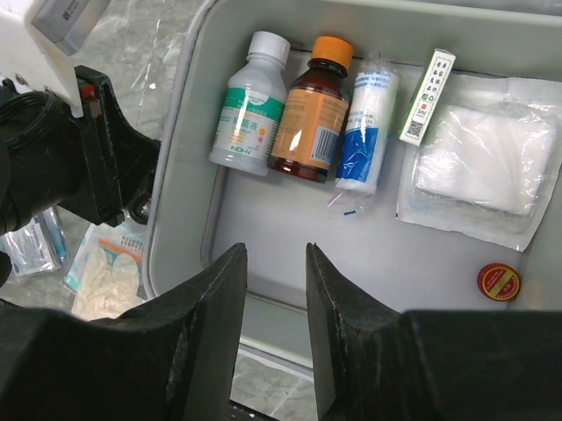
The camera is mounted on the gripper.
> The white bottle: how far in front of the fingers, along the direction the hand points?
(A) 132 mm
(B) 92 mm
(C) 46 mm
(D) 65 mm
(A) 132 mm
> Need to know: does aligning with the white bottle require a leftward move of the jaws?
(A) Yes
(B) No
(A) Yes
